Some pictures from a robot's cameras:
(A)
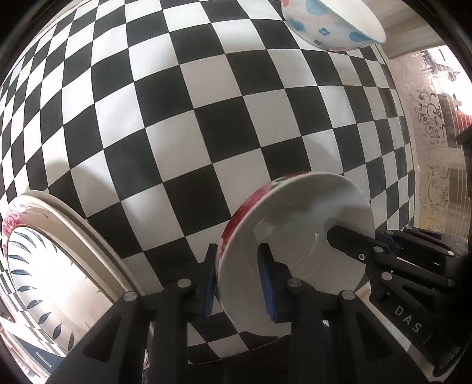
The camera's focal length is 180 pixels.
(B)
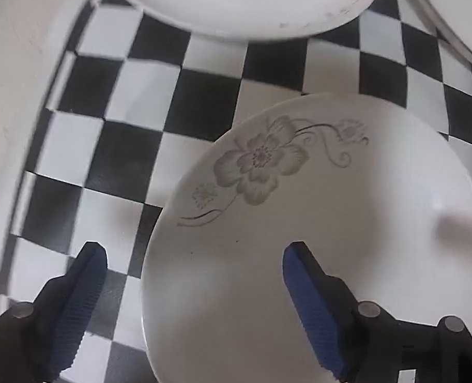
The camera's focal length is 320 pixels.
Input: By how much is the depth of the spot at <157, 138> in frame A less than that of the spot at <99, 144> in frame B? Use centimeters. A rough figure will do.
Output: 9
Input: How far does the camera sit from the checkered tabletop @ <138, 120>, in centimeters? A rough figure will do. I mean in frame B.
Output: 22
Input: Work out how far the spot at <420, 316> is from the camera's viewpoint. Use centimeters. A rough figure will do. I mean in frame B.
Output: 19
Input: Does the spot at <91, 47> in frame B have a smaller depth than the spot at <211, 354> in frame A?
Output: no
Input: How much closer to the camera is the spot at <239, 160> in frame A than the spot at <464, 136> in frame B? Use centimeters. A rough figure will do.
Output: 9
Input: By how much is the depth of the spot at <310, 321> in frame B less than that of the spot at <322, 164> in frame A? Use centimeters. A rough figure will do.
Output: 8
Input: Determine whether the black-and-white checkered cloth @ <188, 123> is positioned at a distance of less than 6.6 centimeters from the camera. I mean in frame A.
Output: no
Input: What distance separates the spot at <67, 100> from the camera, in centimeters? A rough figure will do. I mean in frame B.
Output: 22
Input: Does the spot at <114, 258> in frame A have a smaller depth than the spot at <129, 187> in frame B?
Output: yes
